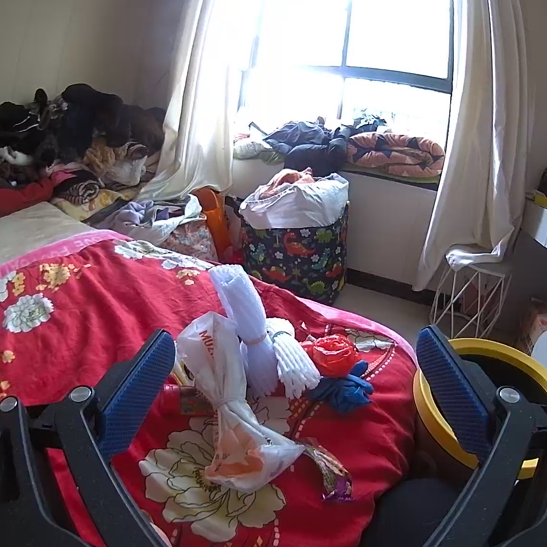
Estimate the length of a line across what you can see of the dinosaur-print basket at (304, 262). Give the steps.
True span ≈ 51.4 cm
Edges: (243, 253), (346, 253)
Span in pixels = 346 - 243 = 103 px
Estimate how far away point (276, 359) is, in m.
0.295
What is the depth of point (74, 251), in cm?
59.2
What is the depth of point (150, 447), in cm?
21.0
